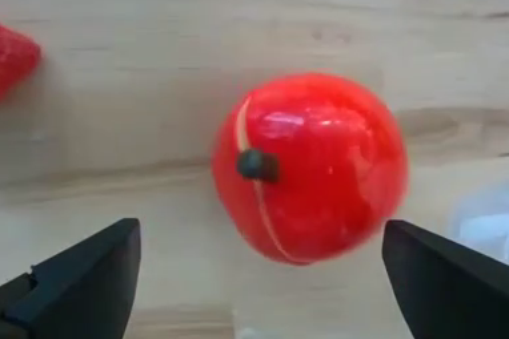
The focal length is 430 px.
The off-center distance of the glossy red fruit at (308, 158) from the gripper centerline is 12 millimeters right.
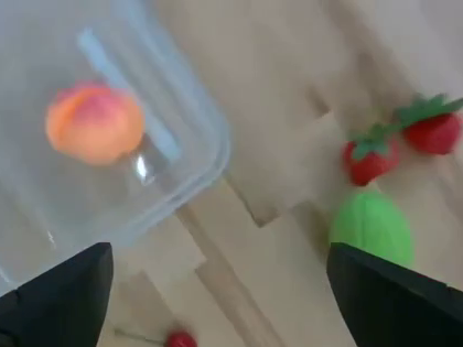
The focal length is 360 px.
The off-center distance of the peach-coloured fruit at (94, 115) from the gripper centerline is 73 millimeters left.
